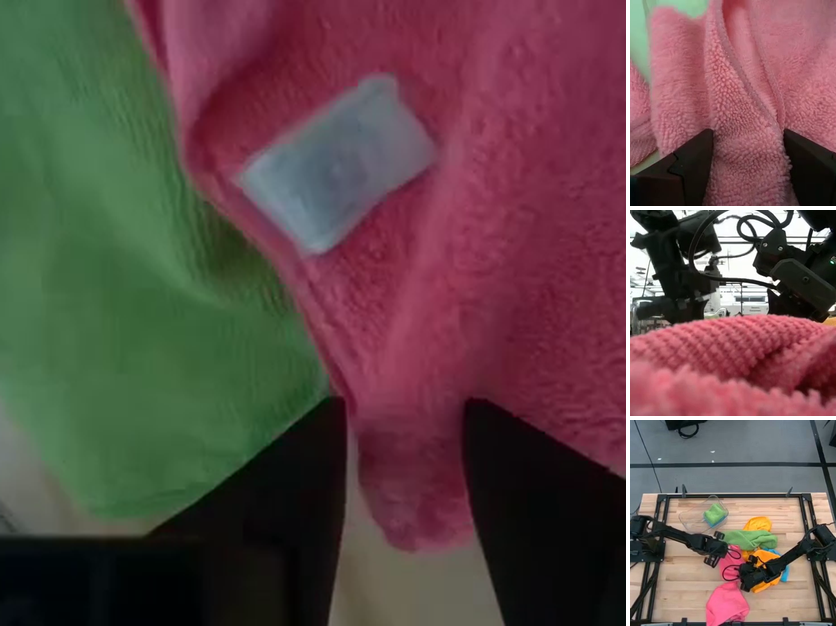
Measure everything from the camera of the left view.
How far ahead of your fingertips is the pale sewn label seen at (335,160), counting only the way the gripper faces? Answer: 1.3 cm.
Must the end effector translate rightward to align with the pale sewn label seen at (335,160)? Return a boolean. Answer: False
